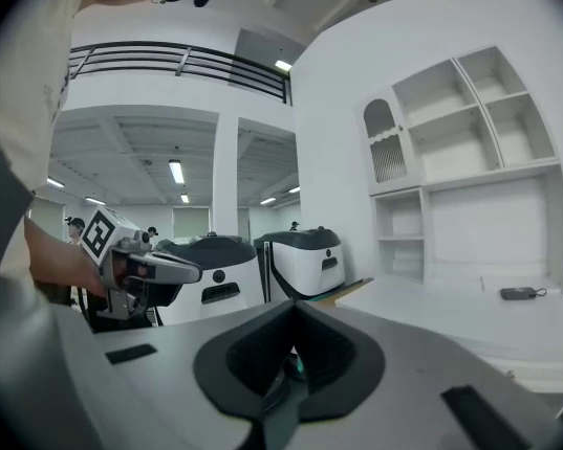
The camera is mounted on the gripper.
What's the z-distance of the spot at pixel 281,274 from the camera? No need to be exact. 1.0 metres
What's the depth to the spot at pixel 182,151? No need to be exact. 2.4 metres
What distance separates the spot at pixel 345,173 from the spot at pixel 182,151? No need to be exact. 2.7 metres
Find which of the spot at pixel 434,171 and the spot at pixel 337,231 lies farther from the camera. the spot at pixel 337,231
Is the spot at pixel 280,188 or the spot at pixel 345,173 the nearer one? the spot at pixel 345,173
